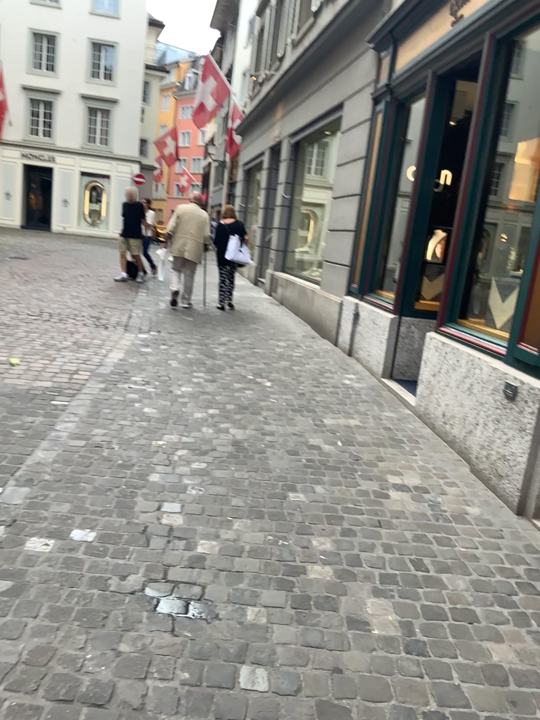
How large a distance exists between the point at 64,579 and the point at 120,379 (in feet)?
8.57

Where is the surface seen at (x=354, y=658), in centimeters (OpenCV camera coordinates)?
(28, 99, 194)

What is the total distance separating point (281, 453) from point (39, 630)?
194cm

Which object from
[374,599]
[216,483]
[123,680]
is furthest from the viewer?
[216,483]

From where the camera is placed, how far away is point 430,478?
3.45m

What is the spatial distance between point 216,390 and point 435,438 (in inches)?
66.6

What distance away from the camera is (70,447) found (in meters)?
3.32

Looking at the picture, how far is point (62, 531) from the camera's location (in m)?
2.46

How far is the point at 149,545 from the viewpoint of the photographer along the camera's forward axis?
96.7 inches

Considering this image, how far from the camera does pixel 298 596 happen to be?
2.23 m

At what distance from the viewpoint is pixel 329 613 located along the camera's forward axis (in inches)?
84.6

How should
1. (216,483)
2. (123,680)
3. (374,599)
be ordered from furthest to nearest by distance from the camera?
(216,483), (374,599), (123,680)

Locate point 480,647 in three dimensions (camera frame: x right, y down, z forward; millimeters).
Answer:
(722, 1004, 2049)

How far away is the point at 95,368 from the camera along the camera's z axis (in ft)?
15.9

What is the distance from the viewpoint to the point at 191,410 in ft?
13.8

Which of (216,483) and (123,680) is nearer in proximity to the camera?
(123,680)

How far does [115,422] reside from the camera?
3795 mm

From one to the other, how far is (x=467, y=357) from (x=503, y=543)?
4.57 feet

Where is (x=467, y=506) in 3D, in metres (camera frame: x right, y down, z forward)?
(1.03, 0.80, 3.13)

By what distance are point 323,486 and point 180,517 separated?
855 millimetres

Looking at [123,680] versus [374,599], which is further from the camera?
[374,599]

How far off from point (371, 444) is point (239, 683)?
2310 millimetres
